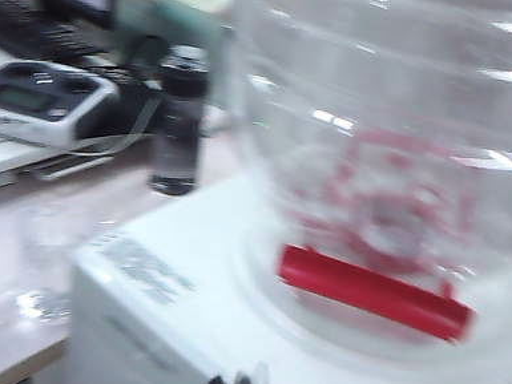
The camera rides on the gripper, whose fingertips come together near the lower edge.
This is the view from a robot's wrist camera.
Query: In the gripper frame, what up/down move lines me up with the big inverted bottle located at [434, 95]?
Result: 33 millimeters down
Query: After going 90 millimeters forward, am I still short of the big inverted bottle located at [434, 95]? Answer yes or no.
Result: Yes
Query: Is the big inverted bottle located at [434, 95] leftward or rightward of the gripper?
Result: right
